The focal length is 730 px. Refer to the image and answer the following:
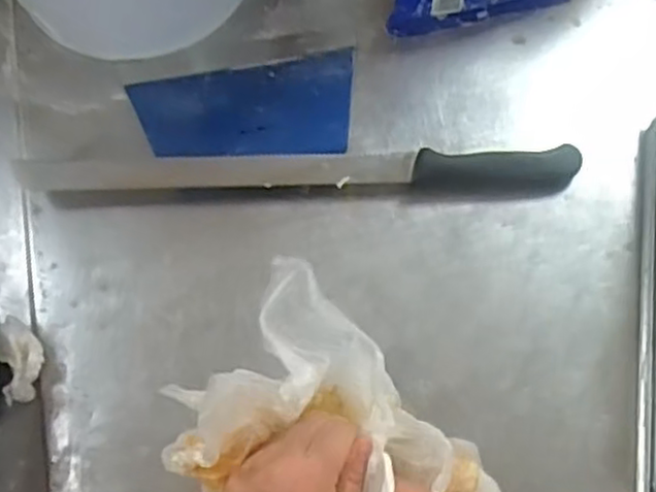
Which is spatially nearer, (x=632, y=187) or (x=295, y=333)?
(x=295, y=333)

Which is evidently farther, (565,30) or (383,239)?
(565,30)

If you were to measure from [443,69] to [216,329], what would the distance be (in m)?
0.267

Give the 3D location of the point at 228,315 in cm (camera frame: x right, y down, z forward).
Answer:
(-7.0, 4.9, 51.3)

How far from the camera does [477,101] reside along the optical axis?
22.14 inches

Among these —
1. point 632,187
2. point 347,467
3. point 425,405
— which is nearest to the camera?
point 347,467

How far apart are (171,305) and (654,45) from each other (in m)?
0.422

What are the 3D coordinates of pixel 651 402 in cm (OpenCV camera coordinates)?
(21.2, 10.3, 48.3)

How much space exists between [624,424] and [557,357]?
2.31 inches

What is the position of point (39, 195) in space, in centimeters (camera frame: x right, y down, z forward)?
(-21.3, -3.7, 53.4)

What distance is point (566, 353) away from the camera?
0.502 metres

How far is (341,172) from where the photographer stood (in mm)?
524

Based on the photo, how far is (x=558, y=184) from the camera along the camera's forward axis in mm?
533

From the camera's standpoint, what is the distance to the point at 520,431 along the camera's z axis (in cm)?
48.2

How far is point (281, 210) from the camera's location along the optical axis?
531mm

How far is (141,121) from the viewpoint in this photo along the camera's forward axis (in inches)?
21.50

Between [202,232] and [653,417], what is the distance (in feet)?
1.079

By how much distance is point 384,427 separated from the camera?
1.443 feet

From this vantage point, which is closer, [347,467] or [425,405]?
[347,467]

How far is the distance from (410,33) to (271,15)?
112mm

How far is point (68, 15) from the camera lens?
557mm

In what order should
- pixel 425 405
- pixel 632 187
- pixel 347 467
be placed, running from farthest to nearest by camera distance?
pixel 632 187 > pixel 425 405 > pixel 347 467

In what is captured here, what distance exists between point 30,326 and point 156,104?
7.30 inches
